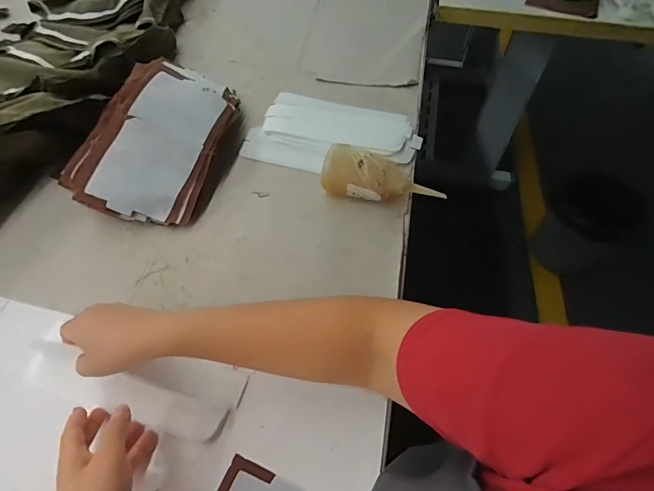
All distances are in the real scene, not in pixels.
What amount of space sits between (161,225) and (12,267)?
18.5cm

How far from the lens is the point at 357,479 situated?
0.35m

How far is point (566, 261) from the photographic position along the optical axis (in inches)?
58.93

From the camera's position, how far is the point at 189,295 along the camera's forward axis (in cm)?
46.5

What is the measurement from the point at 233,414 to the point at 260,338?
111 mm

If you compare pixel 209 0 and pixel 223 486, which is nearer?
pixel 223 486

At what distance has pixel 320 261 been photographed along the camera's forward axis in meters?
0.49

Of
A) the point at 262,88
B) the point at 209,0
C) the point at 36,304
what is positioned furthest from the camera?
the point at 209,0

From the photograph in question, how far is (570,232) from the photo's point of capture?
1.36 m

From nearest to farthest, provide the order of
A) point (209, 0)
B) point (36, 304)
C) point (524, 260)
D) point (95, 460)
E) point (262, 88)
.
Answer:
point (95, 460) → point (36, 304) → point (262, 88) → point (209, 0) → point (524, 260)

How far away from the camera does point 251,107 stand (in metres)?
0.68

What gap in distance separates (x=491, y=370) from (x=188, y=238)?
1.344 feet

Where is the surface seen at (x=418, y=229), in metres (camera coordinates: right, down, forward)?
(0.261, -0.047, 1.115)

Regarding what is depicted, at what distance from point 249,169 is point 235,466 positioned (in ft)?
1.30

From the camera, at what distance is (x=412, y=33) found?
0.84m

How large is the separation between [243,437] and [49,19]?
910mm

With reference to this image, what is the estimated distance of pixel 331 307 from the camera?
330mm

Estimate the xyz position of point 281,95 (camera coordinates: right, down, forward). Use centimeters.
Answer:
(-8.2, -27.1, 70.3)

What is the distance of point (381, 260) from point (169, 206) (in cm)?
28.9

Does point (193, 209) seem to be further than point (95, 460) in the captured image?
Yes

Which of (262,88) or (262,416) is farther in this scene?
(262,88)

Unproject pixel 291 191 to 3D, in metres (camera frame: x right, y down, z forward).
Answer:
(-0.051, -0.077, 0.561)

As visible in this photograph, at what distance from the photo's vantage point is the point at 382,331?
314 millimetres
